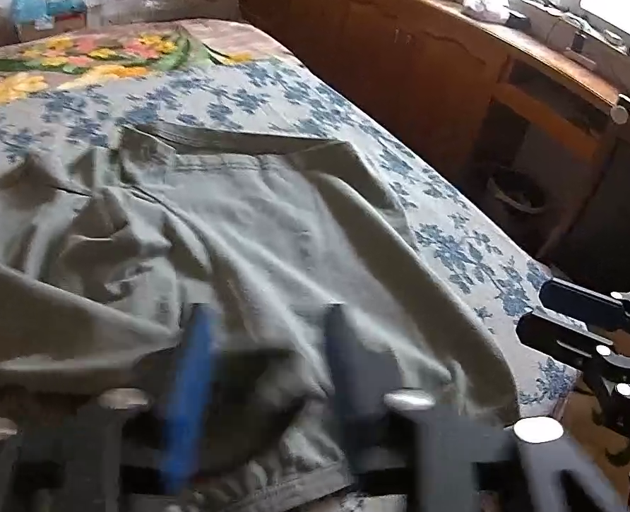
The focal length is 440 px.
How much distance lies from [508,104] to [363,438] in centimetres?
145.5

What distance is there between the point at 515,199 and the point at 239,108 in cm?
129.6

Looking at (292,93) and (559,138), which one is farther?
(559,138)

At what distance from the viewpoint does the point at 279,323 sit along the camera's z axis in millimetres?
238

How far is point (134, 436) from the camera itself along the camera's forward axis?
6.9 cm

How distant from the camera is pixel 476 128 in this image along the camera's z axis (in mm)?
1407

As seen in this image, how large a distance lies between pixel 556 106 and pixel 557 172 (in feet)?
0.79

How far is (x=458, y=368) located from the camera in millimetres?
257

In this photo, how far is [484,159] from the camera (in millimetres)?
1495

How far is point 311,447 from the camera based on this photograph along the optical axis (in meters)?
0.20

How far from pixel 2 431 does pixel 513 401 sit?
0.850 ft

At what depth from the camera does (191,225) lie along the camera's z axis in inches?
11.52

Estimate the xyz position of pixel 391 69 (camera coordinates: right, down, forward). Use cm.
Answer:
(31.3, -71.7, 158.5)

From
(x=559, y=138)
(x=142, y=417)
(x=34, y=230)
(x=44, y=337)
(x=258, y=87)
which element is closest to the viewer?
(x=142, y=417)

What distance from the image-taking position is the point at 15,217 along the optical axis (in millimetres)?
267

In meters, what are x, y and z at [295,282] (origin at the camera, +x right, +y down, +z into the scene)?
(-0.012, 0.017, 0.280)

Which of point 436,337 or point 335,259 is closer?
point 436,337
